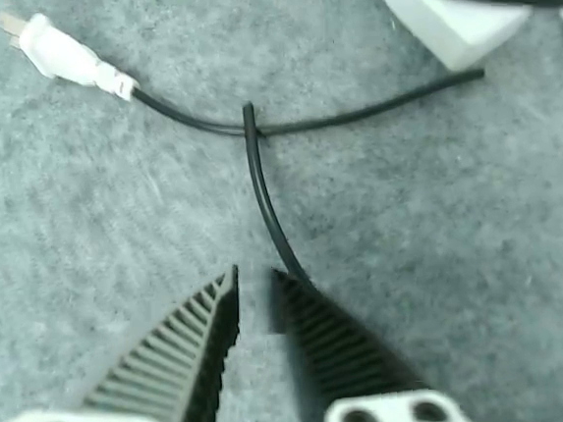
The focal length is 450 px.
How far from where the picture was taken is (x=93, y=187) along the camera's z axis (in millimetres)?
152

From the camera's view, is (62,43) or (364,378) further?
(62,43)

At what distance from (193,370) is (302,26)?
4.67 inches

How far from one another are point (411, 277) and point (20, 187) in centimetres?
13.5

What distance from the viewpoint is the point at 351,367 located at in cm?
8.9

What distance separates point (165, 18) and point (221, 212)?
0.074 meters

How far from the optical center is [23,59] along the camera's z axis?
0.529 ft

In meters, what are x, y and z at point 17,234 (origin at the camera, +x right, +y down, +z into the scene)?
(-0.090, 0.008, 0.153)

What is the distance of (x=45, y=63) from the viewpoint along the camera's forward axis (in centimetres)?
14.8

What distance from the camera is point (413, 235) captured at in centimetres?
14.2

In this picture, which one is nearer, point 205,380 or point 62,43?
point 205,380

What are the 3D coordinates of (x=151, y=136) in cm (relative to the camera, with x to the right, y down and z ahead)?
(-4.5, -2.6, 15.3)

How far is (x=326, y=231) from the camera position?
0.144 metres

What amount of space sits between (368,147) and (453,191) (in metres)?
0.030

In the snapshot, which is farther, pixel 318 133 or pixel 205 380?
pixel 318 133

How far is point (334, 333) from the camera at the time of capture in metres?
0.100

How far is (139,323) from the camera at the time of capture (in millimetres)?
146

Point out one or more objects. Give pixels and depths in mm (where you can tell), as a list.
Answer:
- white plug (62, 53): 143 mm
- black cord (265, 200)
